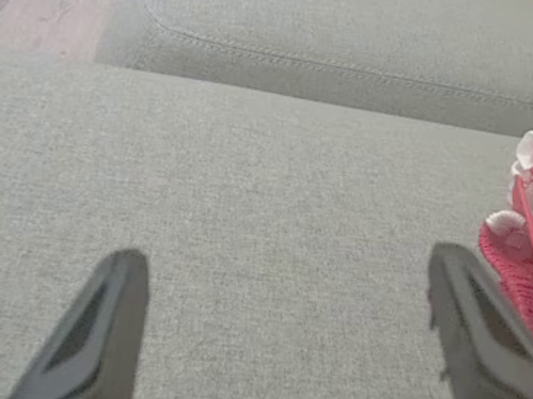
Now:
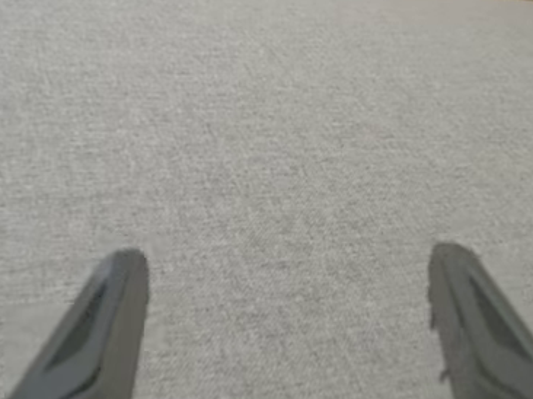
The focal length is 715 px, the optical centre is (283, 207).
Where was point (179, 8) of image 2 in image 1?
[497, 169]
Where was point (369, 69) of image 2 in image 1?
out of view
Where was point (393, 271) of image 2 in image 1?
out of view
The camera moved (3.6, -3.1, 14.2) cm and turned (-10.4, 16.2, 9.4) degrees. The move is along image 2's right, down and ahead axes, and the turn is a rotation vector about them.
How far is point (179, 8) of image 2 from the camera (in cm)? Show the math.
Same point in image 1: (497, 169)
Lens distortion: small
Without the rotation = (497, 169) rotated by (10.4, -16.2, -9.4) degrees = (273, 22)
Disparity in x = 273 - 179 = 94 px
Pixels from centre = 273 - 283 = -10 px
Depth = (focal length · move right - pixels from centre · move ahead) / disparity = (715 · 3.6 - (-10) · 14.2) / 94 = (2574 - (-142)) / 94 = 2716 / 94 = 28.9 cm
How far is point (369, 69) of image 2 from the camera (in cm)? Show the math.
Same point in image 1: out of view, so can't triangulate
Depth ≈ 28.1 cm
